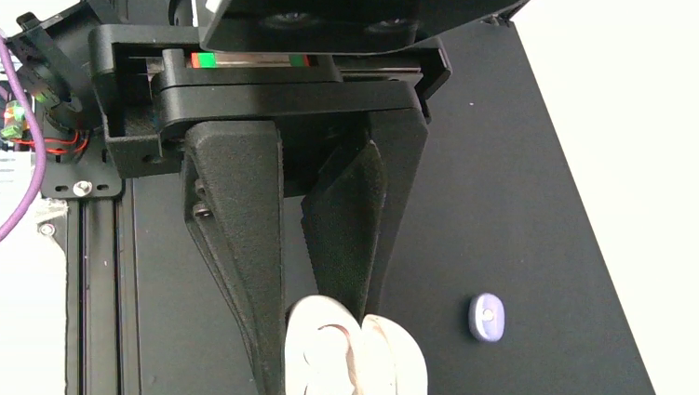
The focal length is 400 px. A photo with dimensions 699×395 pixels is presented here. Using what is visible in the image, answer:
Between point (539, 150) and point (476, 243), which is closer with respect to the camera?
point (476, 243)

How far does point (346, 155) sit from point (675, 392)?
0.776m

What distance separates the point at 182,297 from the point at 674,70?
2.448 feet

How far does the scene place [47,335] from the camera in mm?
338

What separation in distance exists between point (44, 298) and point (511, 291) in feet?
1.833

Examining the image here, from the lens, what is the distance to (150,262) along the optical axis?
0.393 meters

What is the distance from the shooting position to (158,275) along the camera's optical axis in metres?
0.393

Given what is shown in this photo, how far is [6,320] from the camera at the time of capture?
32.9 cm

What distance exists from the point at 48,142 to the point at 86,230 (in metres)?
0.094

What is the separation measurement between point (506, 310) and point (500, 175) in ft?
0.705

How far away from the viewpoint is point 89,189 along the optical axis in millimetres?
382

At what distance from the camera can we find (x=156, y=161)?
115 mm

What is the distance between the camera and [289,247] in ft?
1.519

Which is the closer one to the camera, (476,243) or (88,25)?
(88,25)

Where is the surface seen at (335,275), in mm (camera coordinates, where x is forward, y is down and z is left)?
(145, 28, 5)

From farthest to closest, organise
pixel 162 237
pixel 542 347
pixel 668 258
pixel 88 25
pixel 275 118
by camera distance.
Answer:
pixel 668 258
pixel 542 347
pixel 162 237
pixel 88 25
pixel 275 118

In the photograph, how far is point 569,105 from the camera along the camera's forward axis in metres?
0.764

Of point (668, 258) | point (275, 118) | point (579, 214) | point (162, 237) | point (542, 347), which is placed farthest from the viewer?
point (579, 214)

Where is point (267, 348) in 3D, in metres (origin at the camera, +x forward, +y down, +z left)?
(0.114, 0.043, 0.024)

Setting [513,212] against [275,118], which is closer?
[275,118]

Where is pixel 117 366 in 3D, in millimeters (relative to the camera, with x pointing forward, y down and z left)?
(354, 153, 210)

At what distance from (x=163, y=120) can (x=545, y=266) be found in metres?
0.653

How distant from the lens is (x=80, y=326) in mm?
352
